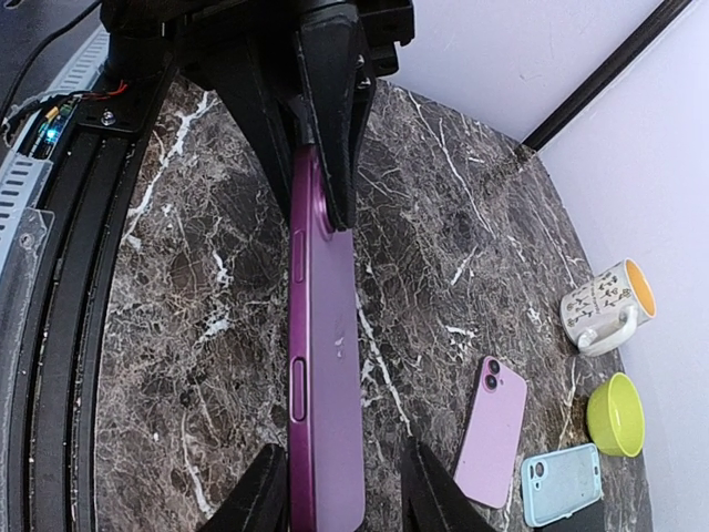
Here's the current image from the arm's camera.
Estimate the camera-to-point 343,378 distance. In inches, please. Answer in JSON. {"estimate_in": 4.7}
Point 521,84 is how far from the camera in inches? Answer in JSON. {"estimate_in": 25.3}
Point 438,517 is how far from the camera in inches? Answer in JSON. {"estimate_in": 2.4}
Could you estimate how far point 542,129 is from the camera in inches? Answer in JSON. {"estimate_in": 28.8}
